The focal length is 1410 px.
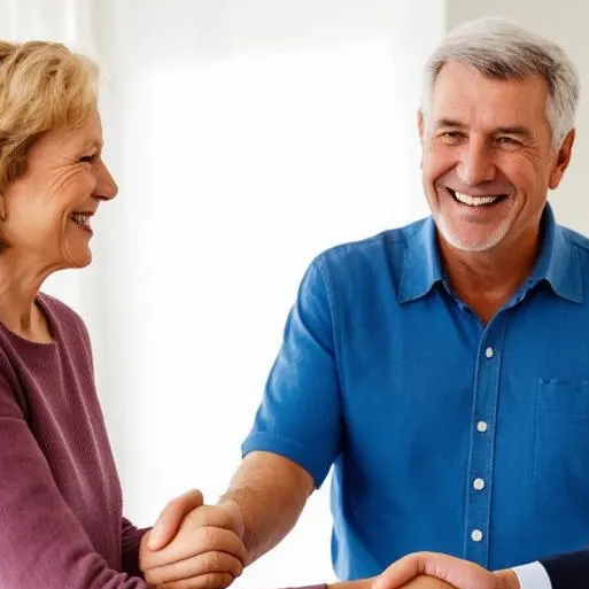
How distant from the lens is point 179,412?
4.15 meters

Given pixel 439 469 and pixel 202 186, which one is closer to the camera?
pixel 439 469

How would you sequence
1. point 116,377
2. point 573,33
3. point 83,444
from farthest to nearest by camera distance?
1. point 116,377
2. point 573,33
3. point 83,444

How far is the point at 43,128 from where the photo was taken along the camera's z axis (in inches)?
68.4

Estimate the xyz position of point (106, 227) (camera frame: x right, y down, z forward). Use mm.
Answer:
(-579, -203, 4414)

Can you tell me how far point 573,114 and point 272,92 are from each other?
191 cm

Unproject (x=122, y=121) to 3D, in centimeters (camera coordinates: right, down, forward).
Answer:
(-52, -52, 437)

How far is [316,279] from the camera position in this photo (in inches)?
82.8

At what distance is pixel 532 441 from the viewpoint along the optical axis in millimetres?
1962

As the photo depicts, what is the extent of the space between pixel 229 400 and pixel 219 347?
156 millimetres

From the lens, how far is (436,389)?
6.56ft

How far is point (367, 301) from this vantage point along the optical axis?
81.7 inches

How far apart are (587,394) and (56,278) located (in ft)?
8.18

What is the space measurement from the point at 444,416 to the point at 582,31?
2.03 meters

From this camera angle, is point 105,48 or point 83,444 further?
point 105,48

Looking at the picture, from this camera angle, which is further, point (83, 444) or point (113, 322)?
point (113, 322)

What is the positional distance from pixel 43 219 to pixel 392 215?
191 cm

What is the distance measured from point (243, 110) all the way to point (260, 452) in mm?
2072

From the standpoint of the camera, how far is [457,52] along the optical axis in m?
2.02

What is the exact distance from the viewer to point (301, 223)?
3845mm

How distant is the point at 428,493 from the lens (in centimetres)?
198

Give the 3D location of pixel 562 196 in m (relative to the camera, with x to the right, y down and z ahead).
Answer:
(0.69, -0.25, 3.63)

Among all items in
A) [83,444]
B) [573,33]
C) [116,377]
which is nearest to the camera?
[83,444]
